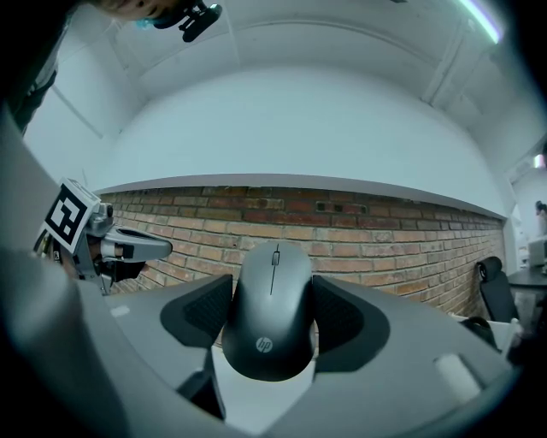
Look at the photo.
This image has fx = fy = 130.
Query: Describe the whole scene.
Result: A wide-angle view shows a gripper holding a dark HP computer mouse in an indoor room. Behind it is a wall with brick below and a plain pale surface above, and a black-and-white square marker is visible on a device at the left. A dark chair stands at the right, and there is a bright light on the ceiling.
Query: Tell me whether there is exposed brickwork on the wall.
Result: Yes, part of the wall is exposed brick.
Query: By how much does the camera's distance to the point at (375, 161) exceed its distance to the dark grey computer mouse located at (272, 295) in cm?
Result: About 33.1 centimeters.
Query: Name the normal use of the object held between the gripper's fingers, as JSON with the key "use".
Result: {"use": "moving a pointer and clicking on a computer"}
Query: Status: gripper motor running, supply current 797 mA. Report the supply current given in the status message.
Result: The supply current is 797 mA.
